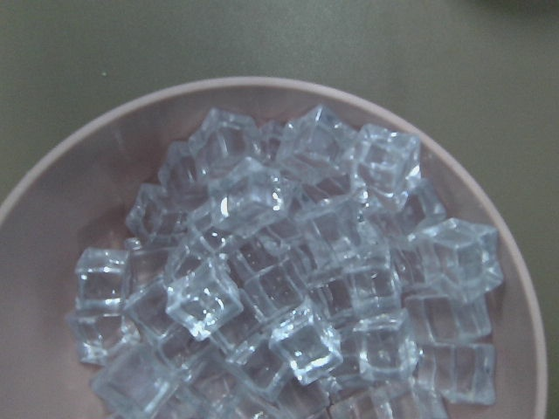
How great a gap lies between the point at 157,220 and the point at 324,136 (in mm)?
84

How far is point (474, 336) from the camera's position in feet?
0.52

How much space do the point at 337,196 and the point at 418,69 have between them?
132 millimetres

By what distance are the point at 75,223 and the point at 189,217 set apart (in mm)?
49

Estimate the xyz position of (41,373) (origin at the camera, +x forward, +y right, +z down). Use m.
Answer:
(0.169, -0.101, 0.069)

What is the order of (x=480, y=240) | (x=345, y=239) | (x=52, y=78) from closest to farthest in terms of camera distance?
(x=480, y=240) < (x=345, y=239) < (x=52, y=78)

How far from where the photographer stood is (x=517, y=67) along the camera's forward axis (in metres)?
0.25

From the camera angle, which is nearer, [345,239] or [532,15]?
[345,239]

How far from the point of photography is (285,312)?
174mm

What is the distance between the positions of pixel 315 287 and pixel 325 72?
0.463 feet

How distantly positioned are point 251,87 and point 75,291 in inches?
4.78

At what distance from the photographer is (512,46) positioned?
256mm

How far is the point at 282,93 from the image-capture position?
0.502ft

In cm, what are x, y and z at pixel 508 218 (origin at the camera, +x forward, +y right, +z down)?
(24.6, 13.9, 0.6)

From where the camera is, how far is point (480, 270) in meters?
0.15

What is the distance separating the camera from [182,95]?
155mm

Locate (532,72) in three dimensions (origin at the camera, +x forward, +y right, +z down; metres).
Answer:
(0.255, 0.159, -0.086)

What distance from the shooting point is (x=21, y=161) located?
0.781ft

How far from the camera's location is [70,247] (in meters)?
0.18

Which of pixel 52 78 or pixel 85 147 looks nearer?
pixel 85 147

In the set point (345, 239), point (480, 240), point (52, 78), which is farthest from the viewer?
point (52, 78)

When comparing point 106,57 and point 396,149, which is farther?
point 106,57

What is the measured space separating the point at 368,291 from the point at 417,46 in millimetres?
168
